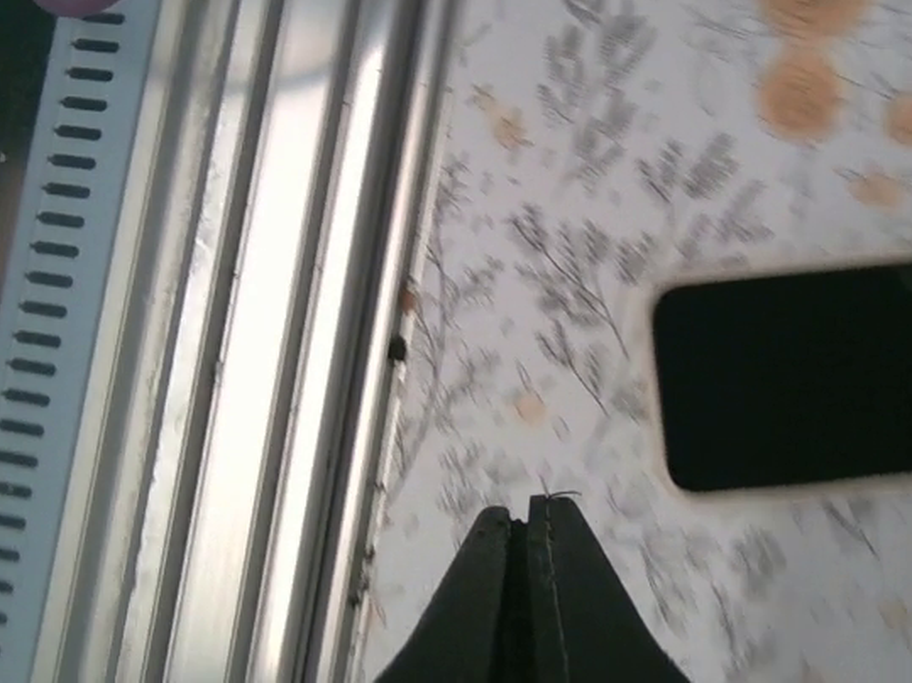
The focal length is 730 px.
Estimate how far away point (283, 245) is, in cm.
25.9
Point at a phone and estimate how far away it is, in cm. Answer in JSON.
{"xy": [895, 366], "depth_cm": 23.2}
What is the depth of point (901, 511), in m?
0.237
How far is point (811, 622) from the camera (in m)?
0.236
